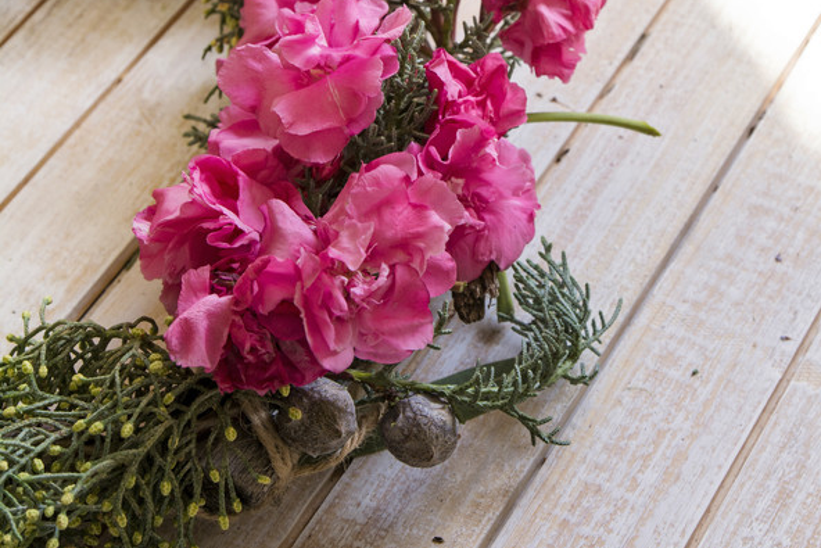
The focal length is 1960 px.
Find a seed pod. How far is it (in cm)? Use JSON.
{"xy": [316, 418], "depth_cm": 56.5}
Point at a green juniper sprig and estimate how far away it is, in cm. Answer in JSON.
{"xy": [522, 371], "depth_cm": 61.2}
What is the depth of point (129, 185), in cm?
68.3
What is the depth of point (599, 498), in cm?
60.8
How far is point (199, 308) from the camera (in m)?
0.54
